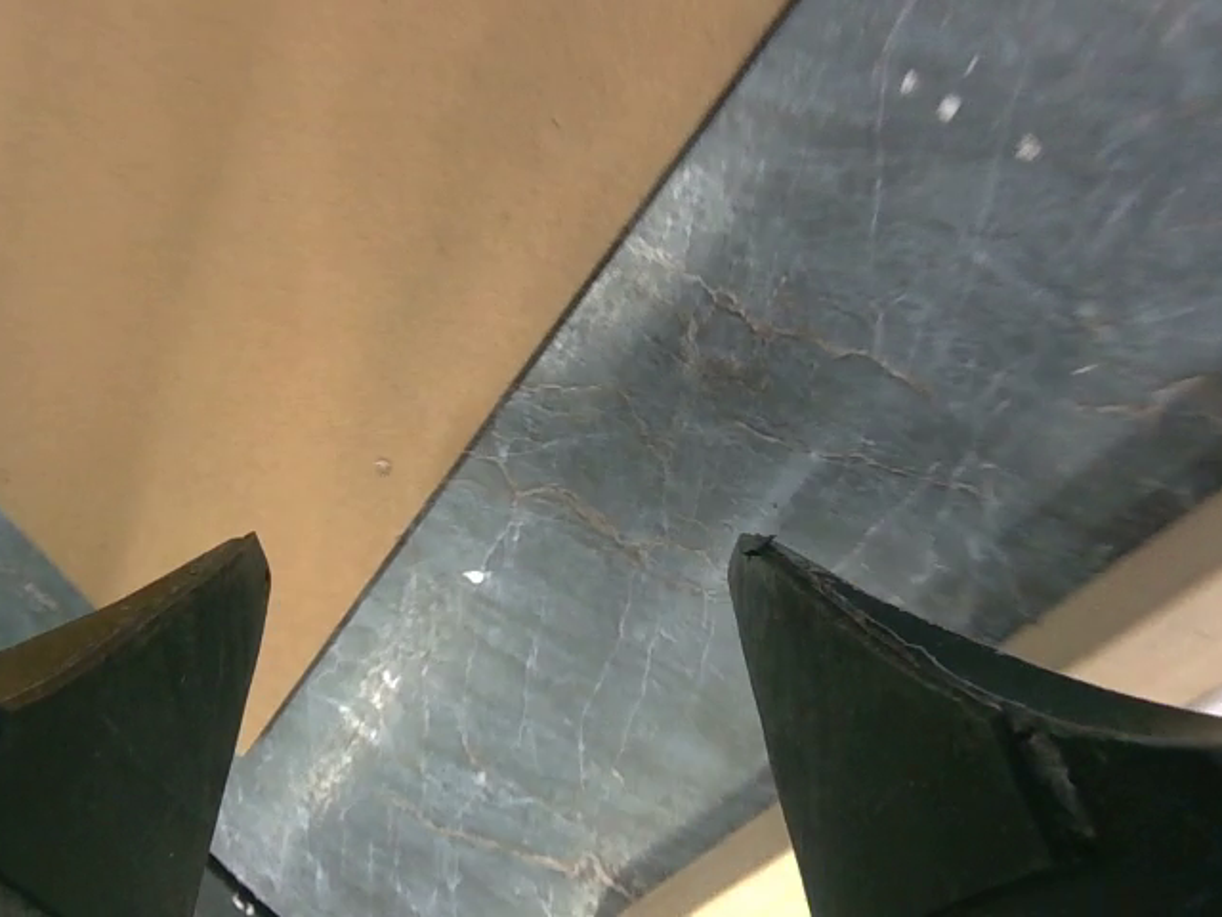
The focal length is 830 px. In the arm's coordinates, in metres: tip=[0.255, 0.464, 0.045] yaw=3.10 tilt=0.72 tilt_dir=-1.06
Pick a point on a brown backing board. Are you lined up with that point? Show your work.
Brown backing board: at (191, 237)
Going straight down, the gripper lands at: (565, 496)
Offset right in the image ≈ -0.097 m
Offset up in the image ≈ 0.054 m
Image right, in the arm's axes = (cos(yaw), sin(yaw)) = (cos(3.10), sin(3.10)) = (-0.999, 0.042)
Image up, in the arm's axes = (-sin(yaw), cos(yaw)) = (-0.042, -0.999)
Move = offset right * image right + offset up * image up = -0.097 * (-0.999, 0.042) + 0.054 * (-0.042, -0.999) = (0.095, -0.058) m
Goal = tip + move = (0.255, 0.464) + (0.095, -0.058) = (0.350, 0.406) m
Length of the move = sqrt(0.095^2 + (-0.058)^2) = 0.111 m
Lined up (within 0.02 m)? 0.111 >= 0.02, so no
